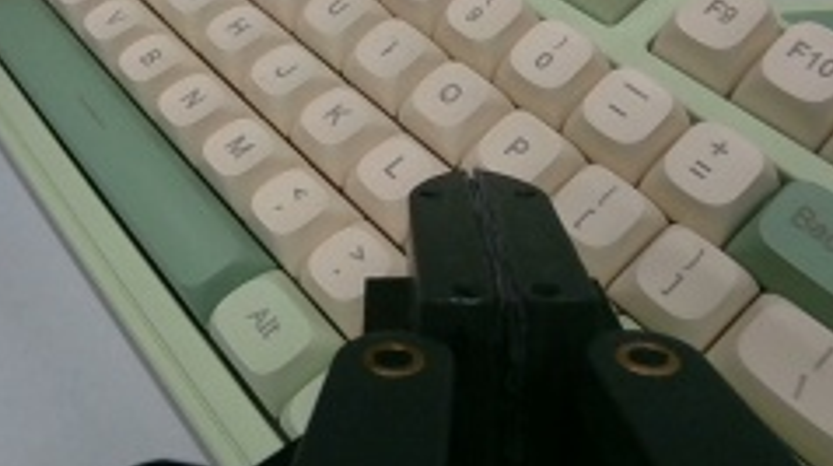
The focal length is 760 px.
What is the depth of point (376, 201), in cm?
14.5
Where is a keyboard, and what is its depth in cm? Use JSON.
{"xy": [285, 5], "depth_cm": 17.8}
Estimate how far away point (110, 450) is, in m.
0.155
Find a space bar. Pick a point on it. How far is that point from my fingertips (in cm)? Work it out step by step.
Where the fingertips would meet: at (464, 229), depth: about 11.2 cm
Space bar: at (187, 229), depth: about 14.9 cm
Ahead = object depth - fingertip depth = 14.9 - 11.2 = 3.7 cm
Right of the fingertips: about -5.1 cm
Down from the fingertips: about 0.2 cm
Straight-line distance = sqrt(ahead^2 + right^2 + down^2) = sqrt(3.7^2 + (-5.1)^2 + 0.2^2) = 6.3 cm
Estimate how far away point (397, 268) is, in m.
0.137
